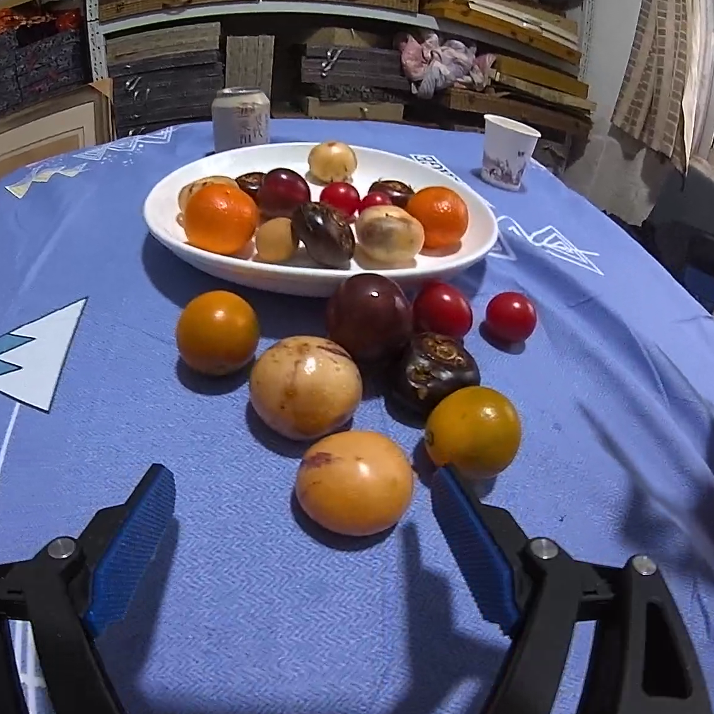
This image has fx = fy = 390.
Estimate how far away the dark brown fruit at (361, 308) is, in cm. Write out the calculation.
True size: about 3.7 cm
Opposite edges: (338, 288), (403, 346)
Size in the image = sqrt((403 - 338)^2 + (346 - 288)^2) = 87 px
Depth = focal length * true size / size in the image = 390 * 3.7 / 87 = 16.6 cm
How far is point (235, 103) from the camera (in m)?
0.339
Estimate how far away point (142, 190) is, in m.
0.346
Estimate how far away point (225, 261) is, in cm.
18.1
